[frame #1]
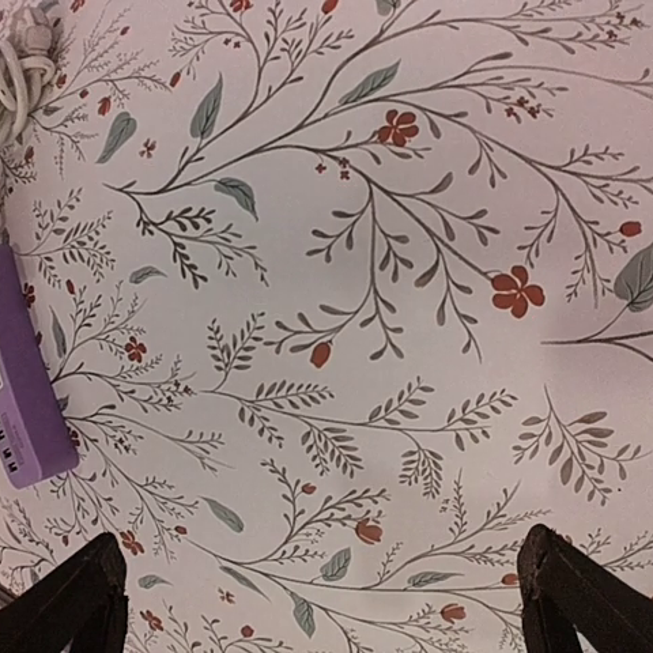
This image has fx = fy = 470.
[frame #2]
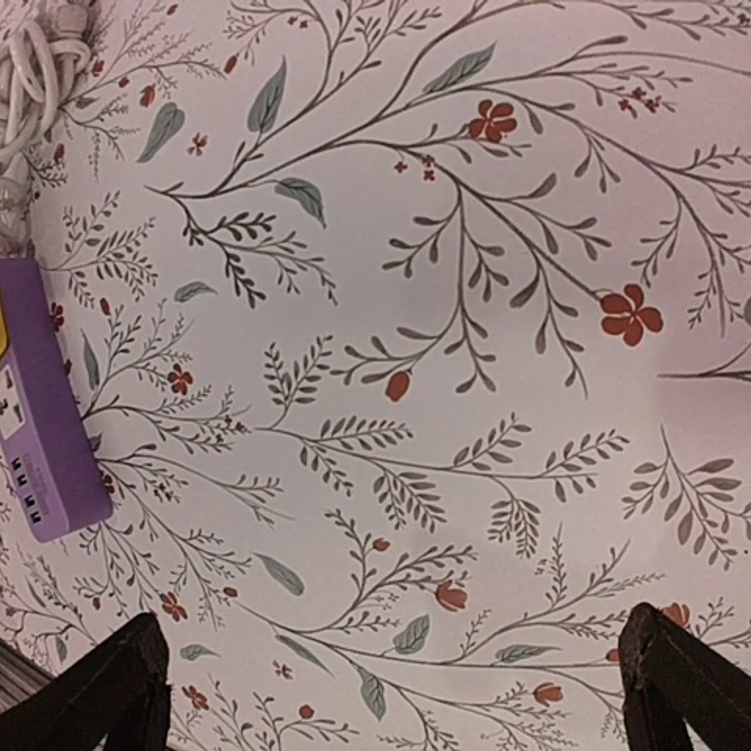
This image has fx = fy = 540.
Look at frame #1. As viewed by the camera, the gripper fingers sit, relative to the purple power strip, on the right.
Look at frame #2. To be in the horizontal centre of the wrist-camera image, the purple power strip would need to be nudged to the right.
